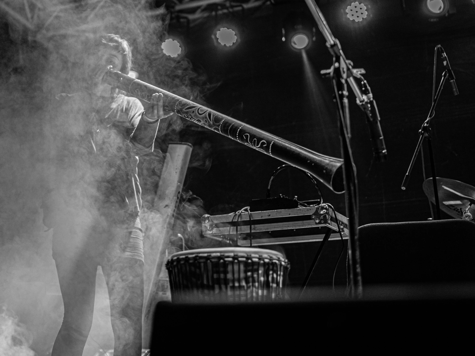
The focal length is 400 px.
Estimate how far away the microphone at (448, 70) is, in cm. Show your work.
Edge pixels: (441, 46), (456, 94)
True span parallel to the image plane ≈ 40.0 cm
Span in the image = sqrt((456 - 441)^2 + (94 - 46)^2) = 50 px
Distance = focal length * true span / span in the image = 400 * 40.0 / 50 = 320.0 cm
